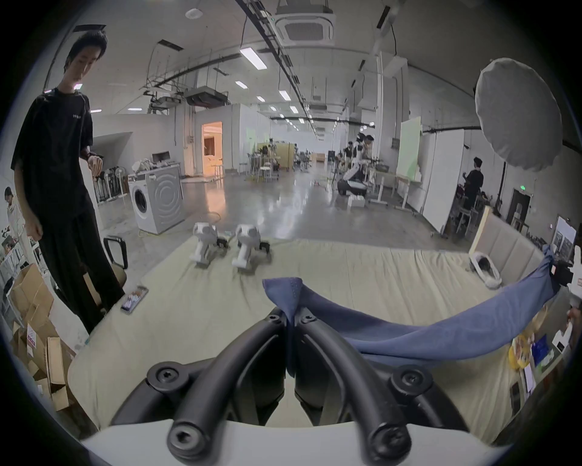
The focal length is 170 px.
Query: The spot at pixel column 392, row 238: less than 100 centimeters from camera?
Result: no
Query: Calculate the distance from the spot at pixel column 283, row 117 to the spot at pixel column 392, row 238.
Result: Looks like 649.4 centimeters.
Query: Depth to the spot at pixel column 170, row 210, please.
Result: Somewhere near 197.8 centimeters.
